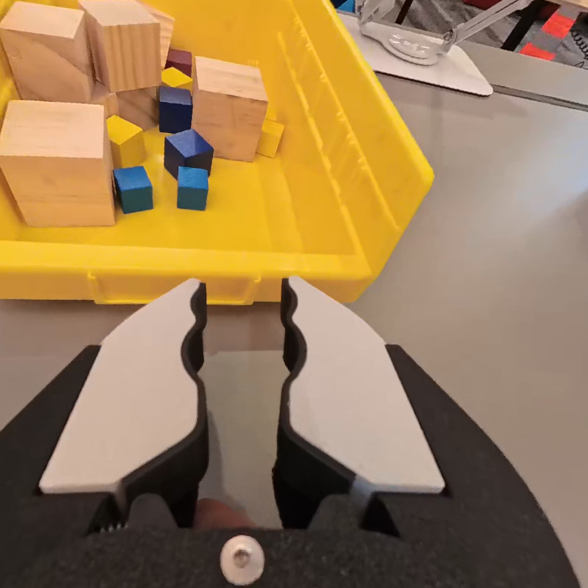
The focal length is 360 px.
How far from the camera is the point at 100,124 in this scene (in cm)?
19.8

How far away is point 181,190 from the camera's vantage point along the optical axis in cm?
23.5

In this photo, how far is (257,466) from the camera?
0.169 metres

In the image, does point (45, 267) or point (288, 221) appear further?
point (288, 221)

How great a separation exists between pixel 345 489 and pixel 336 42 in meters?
0.267

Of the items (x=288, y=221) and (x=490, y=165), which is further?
(x=490, y=165)

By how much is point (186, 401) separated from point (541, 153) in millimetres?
539

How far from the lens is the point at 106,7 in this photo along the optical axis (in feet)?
0.739

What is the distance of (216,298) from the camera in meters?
0.185

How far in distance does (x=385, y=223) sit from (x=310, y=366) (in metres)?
0.118

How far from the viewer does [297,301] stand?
0.369ft

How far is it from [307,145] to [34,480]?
0.852 ft

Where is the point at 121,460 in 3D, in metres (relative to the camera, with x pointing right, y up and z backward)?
(-0.032, -0.031, -0.061)

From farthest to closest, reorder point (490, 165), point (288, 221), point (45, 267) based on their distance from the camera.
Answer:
point (490, 165)
point (288, 221)
point (45, 267)

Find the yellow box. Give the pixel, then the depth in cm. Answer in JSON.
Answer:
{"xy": [143, 265], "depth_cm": 15.6}

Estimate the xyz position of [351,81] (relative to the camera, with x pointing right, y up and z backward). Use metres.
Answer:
(0.031, 0.125, -0.227)

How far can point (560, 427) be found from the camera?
0.788 ft

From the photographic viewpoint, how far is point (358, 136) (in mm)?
215
